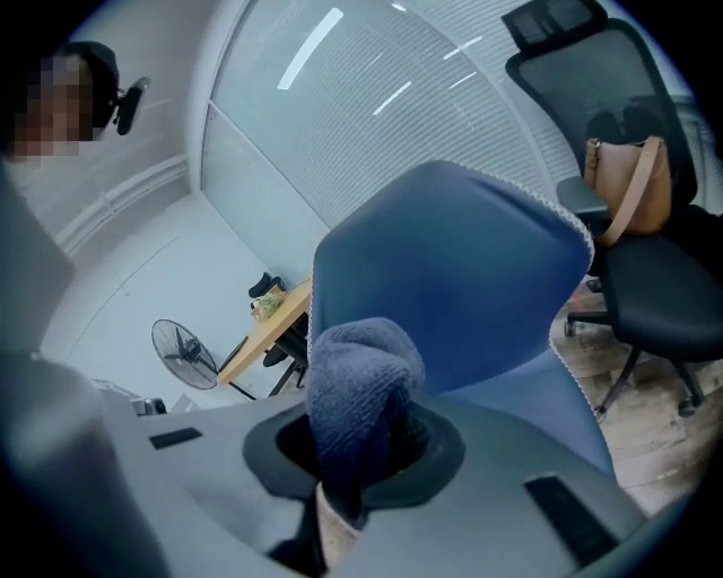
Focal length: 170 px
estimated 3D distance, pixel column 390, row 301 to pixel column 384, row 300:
0.008 m
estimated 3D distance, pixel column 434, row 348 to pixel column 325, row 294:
0.195 m
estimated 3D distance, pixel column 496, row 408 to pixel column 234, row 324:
2.076 m
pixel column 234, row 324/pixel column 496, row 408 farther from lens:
pixel column 234, row 324
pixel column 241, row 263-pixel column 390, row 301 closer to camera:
pixel column 390, row 301
